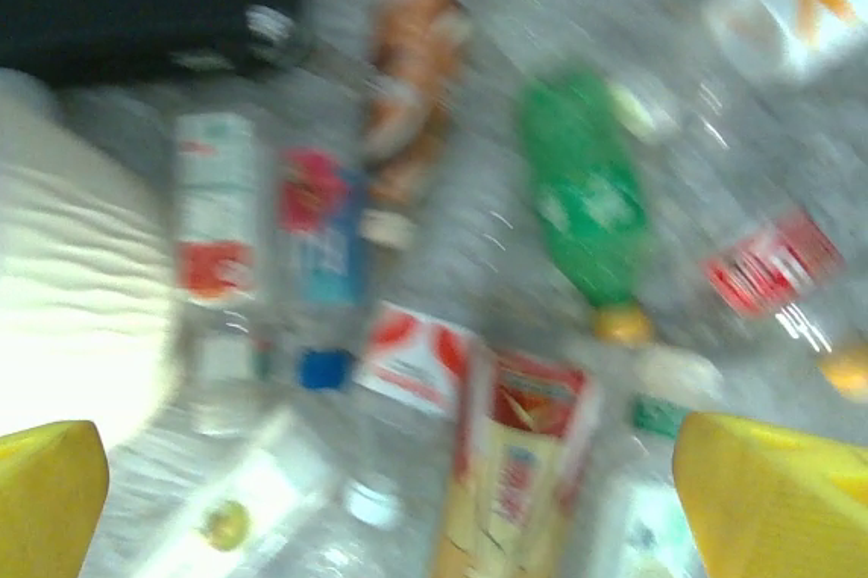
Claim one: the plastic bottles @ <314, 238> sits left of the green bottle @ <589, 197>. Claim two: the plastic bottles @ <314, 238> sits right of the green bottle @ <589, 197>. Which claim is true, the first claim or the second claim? The first claim
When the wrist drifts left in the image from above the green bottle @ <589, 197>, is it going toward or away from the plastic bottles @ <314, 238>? Toward
